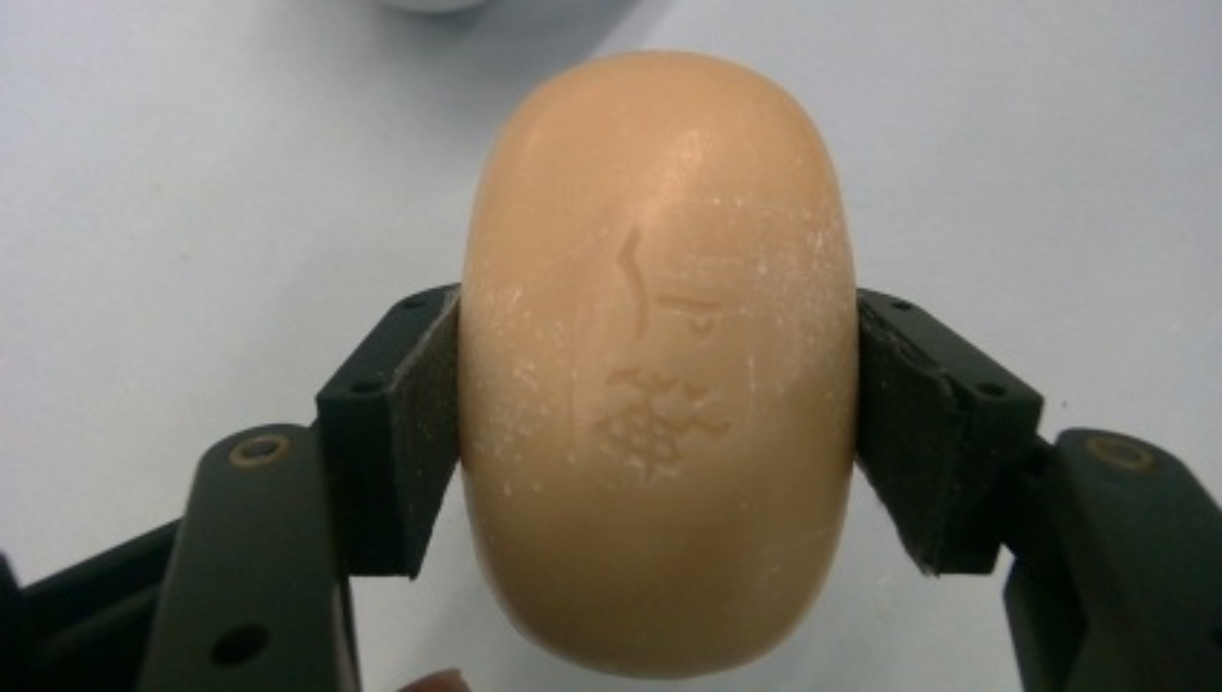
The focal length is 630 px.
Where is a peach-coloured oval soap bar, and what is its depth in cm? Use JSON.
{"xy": [658, 321], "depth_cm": 7.3}
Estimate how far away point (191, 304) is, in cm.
17.3
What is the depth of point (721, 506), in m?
0.076
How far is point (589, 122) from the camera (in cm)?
7.9
